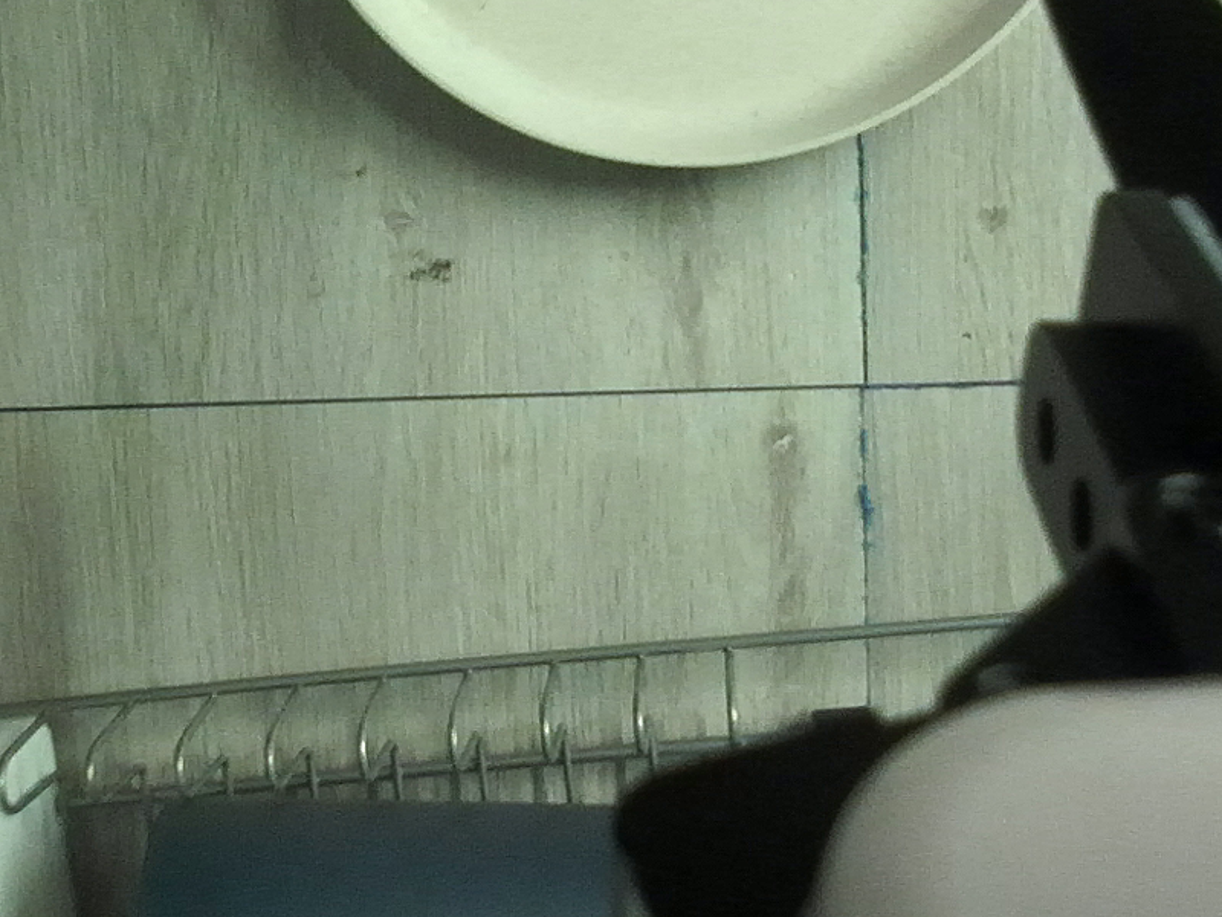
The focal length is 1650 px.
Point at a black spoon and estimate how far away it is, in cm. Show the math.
Location: (1173, 87)
Endpoints: (1074, 77), (1219, 2)
Apparent span = √((1219 - 1074)² + (77 - 2)²) = 163 px
True span ≈ 1.7 cm
Depth = focal length × true span / apparent span = 1650 × 1.7 / 163 = 17.2 cm
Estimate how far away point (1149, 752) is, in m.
0.077
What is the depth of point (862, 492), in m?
0.502
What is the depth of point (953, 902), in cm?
7.2
